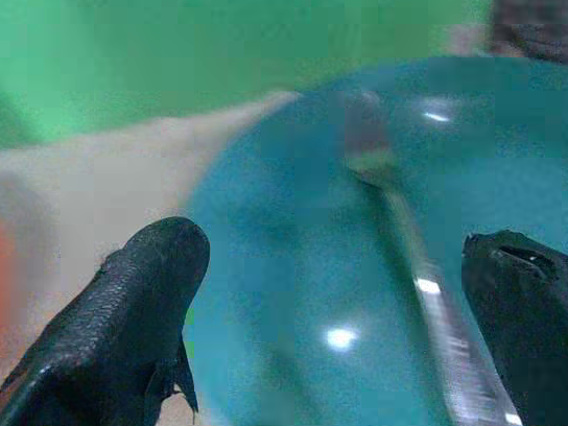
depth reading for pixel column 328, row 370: 15.6 cm
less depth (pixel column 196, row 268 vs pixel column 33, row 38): Pixel column 196, row 268
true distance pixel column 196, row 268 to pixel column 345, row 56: 21.9 cm
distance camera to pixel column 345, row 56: 27.3 cm
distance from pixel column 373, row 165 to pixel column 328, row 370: 10.3 cm
